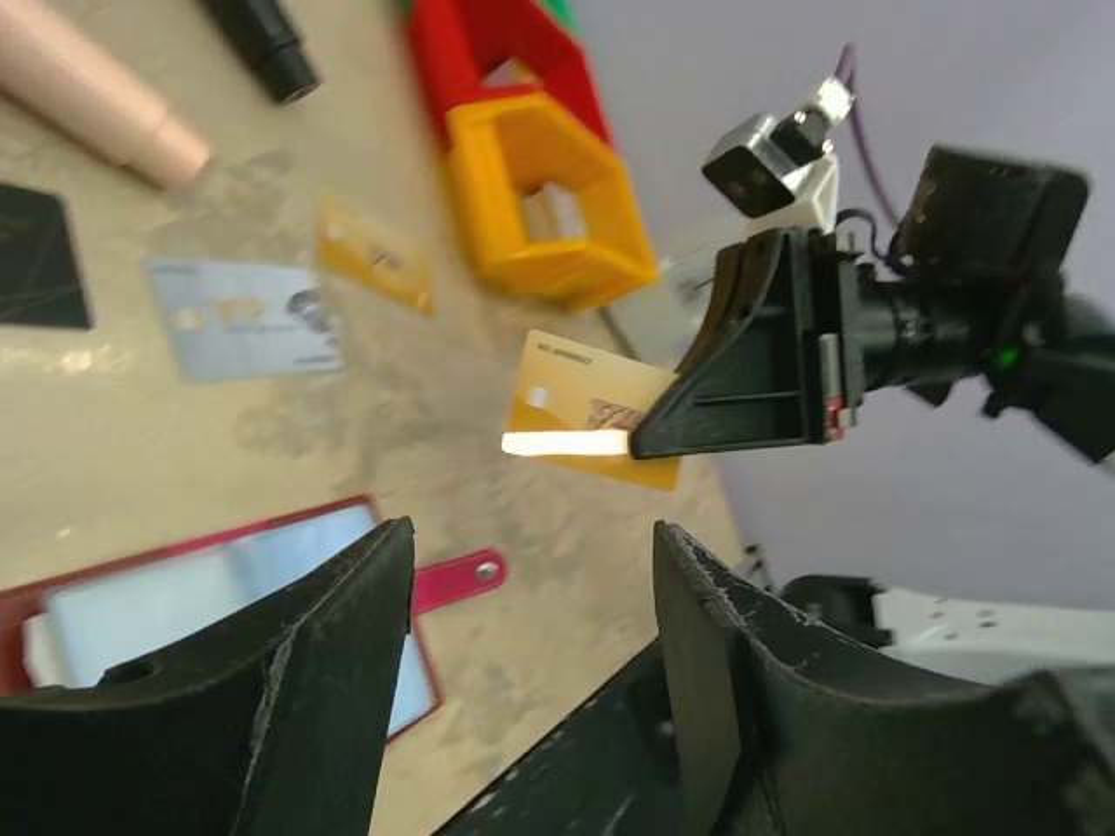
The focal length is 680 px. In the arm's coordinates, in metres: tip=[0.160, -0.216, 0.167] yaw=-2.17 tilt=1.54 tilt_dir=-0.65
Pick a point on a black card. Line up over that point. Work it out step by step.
Black card: at (40, 279)
Where the gripper would land: (148, 672)
Error right in the picture ≈ -0.083 m
Error up in the picture ≈ 0.109 m
Picture right, in the arm's axes = (cos(yaw), sin(yaw)) = (cos(-2.17), sin(-2.17)) = (-0.564, -0.826)
Picture up, in the arm's axes = (-sin(yaw), cos(yaw)) = (0.826, -0.564)
Move = error right × picture right + error up × picture up = -0.083 × (-0.564, -0.826) + 0.109 × (0.826, -0.564) = (0.137, 0.007) m
Goal = tip + move = (0.160, -0.216) + (0.137, 0.007) = (0.297, -0.209) m
Length of the move = √(0.137² + 0.007²) = 0.137 m
Lined up before moving (within 0.02 m)? 0.137 ≥ 0.02, so no
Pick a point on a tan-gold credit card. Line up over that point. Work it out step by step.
Tan-gold credit card: at (582, 396)
Where the gripper would land: (148, 672)
Error right in the picture ≈ 0.085 m
Error up in the picture ≈ 0.121 m
Picture right, in the arm's axes = (cos(yaw), sin(yaw)) = (cos(-2.17), sin(-2.17)) = (-0.564, -0.826)
Picture up, in the arm's axes = (-sin(yaw), cos(yaw)) = (0.826, -0.564)
Move = error right × picture right + error up × picture up = 0.085 × (-0.564, -0.826) + 0.121 × (0.826, -0.564) = (0.052, -0.138) m
Goal = tip + move = (0.160, -0.216) + (0.052, -0.138) = (0.212, -0.354) m
Length of the move = √(0.052² + (-0.138)²) = 0.147 m
Lined up before moving (within 0.02 m)? 0.147 ≥ 0.02, so no
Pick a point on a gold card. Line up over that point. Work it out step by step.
Gold card: at (358, 248)
Where the gripper would land: (148, 672)
Error right in the picture ≈ 0.023 m
Error up in the picture ≈ 0.240 m
Picture right, in the arm's axes = (cos(yaw), sin(yaw)) = (cos(-2.17), sin(-2.17)) = (-0.564, -0.826)
Picture up, in the arm's axes = (-sin(yaw), cos(yaw)) = (0.826, -0.564)
Move = error right × picture right + error up × picture up = 0.023 × (-0.564, -0.826) + 0.240 × (0.826, -0.564) = (0.185, -0.154) m
Goal = tip + move = (0.160, -0.216) + (0.185, -0.154) = (0.345, -0.370) m
Length of the move = √(0.185² + (-0.154)²) = 0.241 m
Lined up before moving (within 0.02 m)? 0.241 ≥ 0.02, so no
